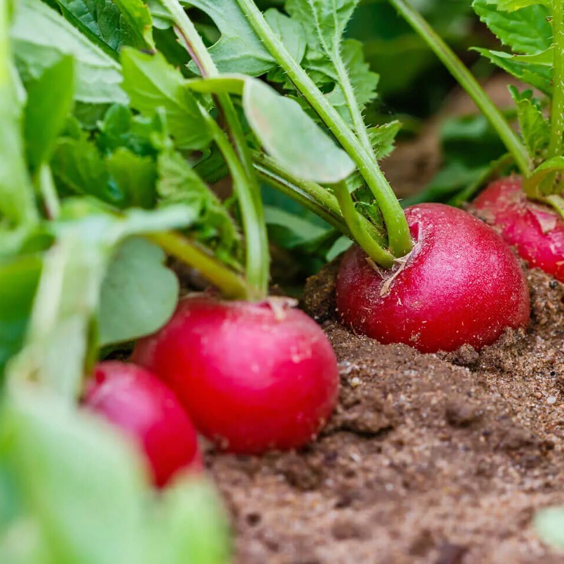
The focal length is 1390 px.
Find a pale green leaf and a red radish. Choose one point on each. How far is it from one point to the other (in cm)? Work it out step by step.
Pale green leaf: pixel (135, 293), depth: about 24.0 cm
Red radish: pixel (246, 371), depth: about 24.1 cm
Difference across the image: about 2.4 cm
Depth difference = 24.1 - 24.0 = 0.1 cm
Total distance = sqrt(difference across the image^2 + depth difference^2) = sqrt(2.4^2 + 0.1^2) = 2.4 cm
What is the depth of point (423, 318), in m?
0.283
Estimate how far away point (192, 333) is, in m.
0.245
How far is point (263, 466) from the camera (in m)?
0.243
